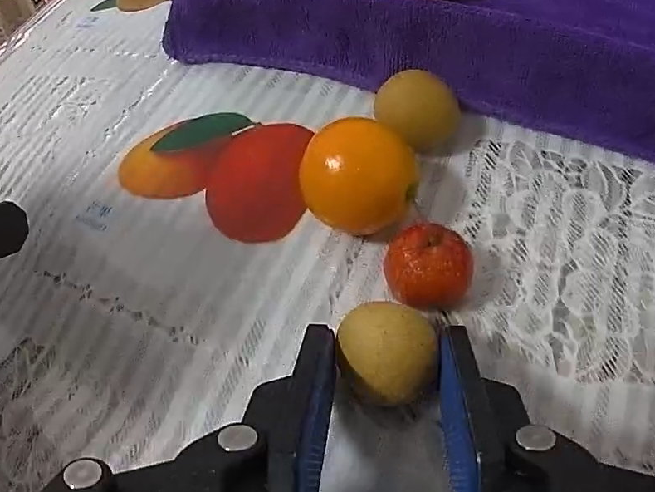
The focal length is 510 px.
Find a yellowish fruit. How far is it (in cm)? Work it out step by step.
Location: (414, 101)
Endpoints: (385, 82), (453, 134)
Size in the image = √((453 - 385)² + (134 - 82)²) = 86 px
True size ≈ 2.8 cm
Distance from the camera = focal length · true size / size in the image = 510 · 2.8 / 86 = 16.6 cm
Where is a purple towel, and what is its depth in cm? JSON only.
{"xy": [631, 22], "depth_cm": 21.1}
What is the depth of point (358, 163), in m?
0.139
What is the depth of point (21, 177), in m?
0.184
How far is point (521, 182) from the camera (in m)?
0.163
